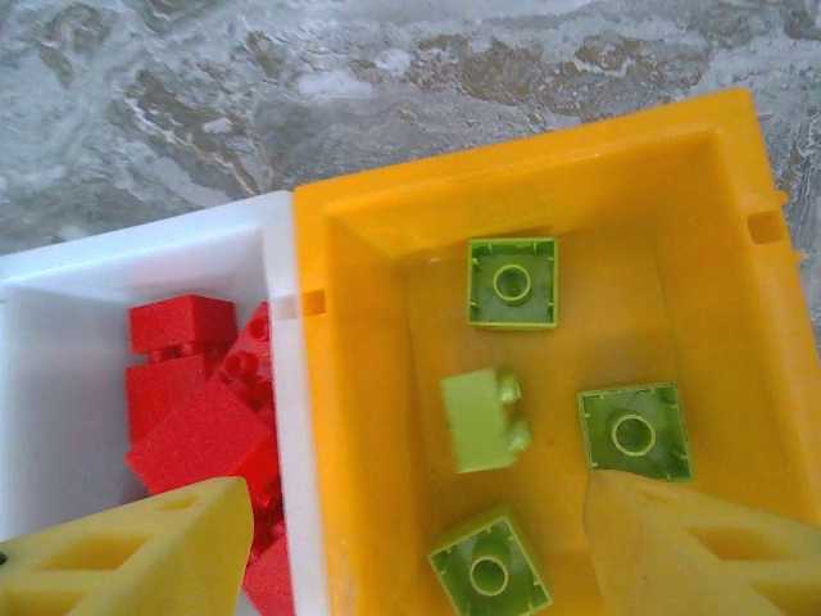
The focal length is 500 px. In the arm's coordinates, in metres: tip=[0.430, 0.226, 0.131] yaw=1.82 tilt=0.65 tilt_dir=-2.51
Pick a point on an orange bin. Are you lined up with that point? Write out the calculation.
Orange bin: at (660, 202)
Spot straight below the gripper: (480, 449)
Gap right in the image ≈ 0.061 m
Gap up in the image ≈ 0.078 m
Image right, in the arm's axes = (cos(yaw), sin(yaw)) = (cos(1.82), sin(1.82)) = (-0.247, 0.969)
Image up, in the arm's axes = (-sin(yaw), cos(yaw)) = (-0.969, -0.247)
Move = gap right × image right + gap up × image up = 0.061 × (-0.247, 0.969) + 0.078 × (-0.969, -0.247) = (-0.091, 0.040) m
Target = tip + move = (0.430, 0.226) + (-0.091, 0.040) = (0.339, 0.266) m
Length of the move = √((-0.091)² + 0.040²) = 0.099 m
Lined up (within 0.02 m)? 0.099 ≥ 0.02, so no
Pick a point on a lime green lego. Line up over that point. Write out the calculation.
Lime green lego: at (485, 567)
Spot straight below the gripper: (480, 449)
Gap right in the image ≈ -0.002 m
Gap up in the image ≈ -0.042 m
Image right, in the arm's axes = (cos(yaw), sin(yaw)) = (cos(1.82), sin(1.82)) = (-0.247, 0.969)
Image up, in the arm's axes = (-sin(yaw), cos(yaw)) = (-0.969, -0.247)
Move = gap right × image right + gap up × image up = -0.002 × (-0.247, 0.969) + (-0.042) × (-0.969, -0.247) = (0.041, 0.008) m
Target = tip + move = (0.430, 0.226) + (0.041, 0.008) = (0.471, 0.234) m
Length of the move = √(0.041² + 0.008²) = 0.042 m
Lined up already (within 0.02 m)? 0.042 ≥ 0.02, so no
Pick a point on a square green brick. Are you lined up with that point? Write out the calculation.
Square green brick: at (511, 270)
Spot straight below the gripper: (480, 449)
Gap right in the image ≈ 0.012 m
Gap up in the image ≈ 0.062 m
Image right, in the arm's axes = (cos(yaw), sin(yaw)) = (cos(1.82), sin(1.82)) = (-0.247, 0.969)
Image up, in the arm's axes = (-sin(yaw), cos(yaw)) = (-0.969, -0.247)
Move = gap right × image right + gap up × image up = 0.012 × (-0.247, 0.969) + 0.062 × (-0.969, -0.247) = (-0.063, -0.004) m
Target = tip + move = (0.430, 0.226) + (-0.063, -0.004) = (0.367, 0.222) m
Length of the move = √((-0.063)² + (-0.004)²) = 0.063 m
Lined up (within 0.02 m)? 0.063 ≥ 0.02, so no
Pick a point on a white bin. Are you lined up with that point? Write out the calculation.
White bin: at (69, 294)
Spot straight below the gripper: (480, 449)
Gap right in the image ≈ -0.148 m
Gap up in the image ≈ 0.057 m
Image right, in the arm's axes = (cos(yaw), sin(yaw)) = (cos(1.82), sin(1.82)) = (-0.247, 0.969)
Image up, in the arm's axes = (-sin(yaw), cos(yaw)) = (-0.969, -0.247)
Move = gap right × image right + gap up × image up = -0.148 × (-0.247, 0.969) + 0.057 × (-0.969, -0.247) = (-0.019, -0.157) m
Target = tip + move = (0.430, 0.226) + (-0.019, -0.157) = (0.411, 0.069) m
Length of the move = √((-0.019)² + (-0.157)²) = 0.158 m
Lined up (within 0.02 m)? 0.158 ≥ 0.02, so no
